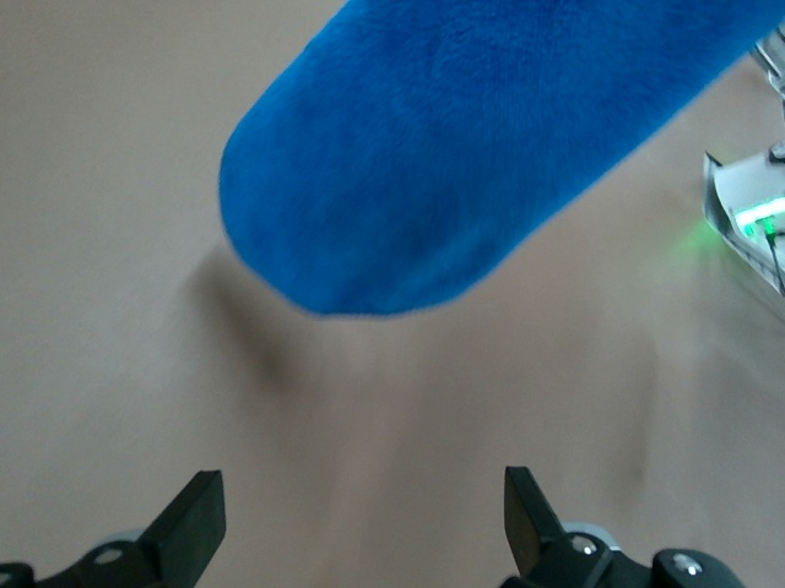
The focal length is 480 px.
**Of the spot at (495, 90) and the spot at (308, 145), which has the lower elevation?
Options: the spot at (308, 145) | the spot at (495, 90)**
the spot at (308, 145)

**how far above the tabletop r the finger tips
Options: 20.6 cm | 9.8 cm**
20.6 cm

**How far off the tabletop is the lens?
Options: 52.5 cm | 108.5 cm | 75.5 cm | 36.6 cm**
36.6 cm

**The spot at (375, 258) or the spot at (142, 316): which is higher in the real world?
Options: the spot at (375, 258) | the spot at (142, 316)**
the spot at (375, 258)

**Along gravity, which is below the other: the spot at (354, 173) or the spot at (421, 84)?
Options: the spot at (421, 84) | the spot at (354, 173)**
the spot at (354, 173)

